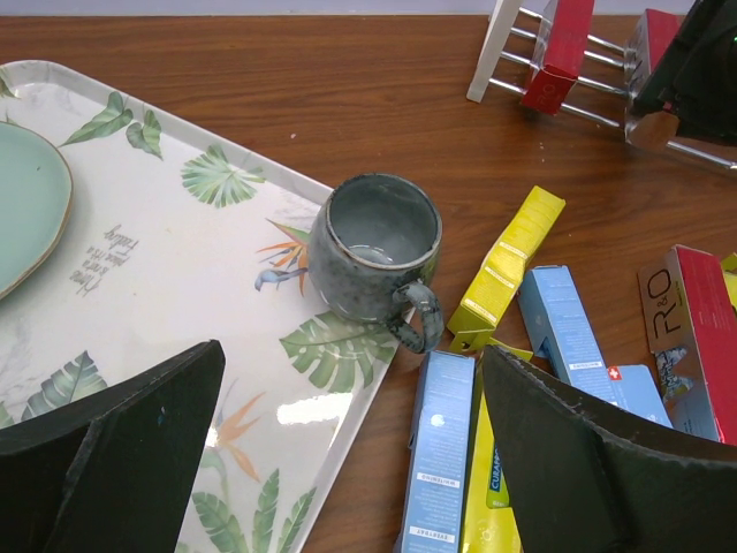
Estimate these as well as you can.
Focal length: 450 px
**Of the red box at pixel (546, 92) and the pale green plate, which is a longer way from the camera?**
the red box

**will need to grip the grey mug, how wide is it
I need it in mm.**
88 mm

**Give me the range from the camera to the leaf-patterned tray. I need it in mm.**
359 mm

